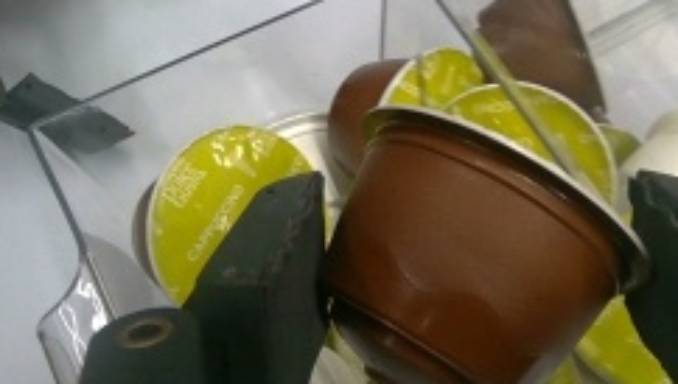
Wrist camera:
I want the one farther from the camera, the spot at (388, 65) or the spot at (511, 175). the spot at (388, 65)
What's the depth to the spot at (662, 85), in cm? roughly 25.1 centimetres
Are the camera and the spot at (413, 9) separated by more than 8 centimetres? yes
I need to know which of the spot at (584, 169) and the spot at (460, 60) is farther from the camera. the spot at (460, 60)
Estimate depth: the spot at (466, 166). Use cm. roughly 7.2 centimetres
distance the spot at (460, 60) and the spot at (466, 166)
Use cm. roughly 10.4 centimetres
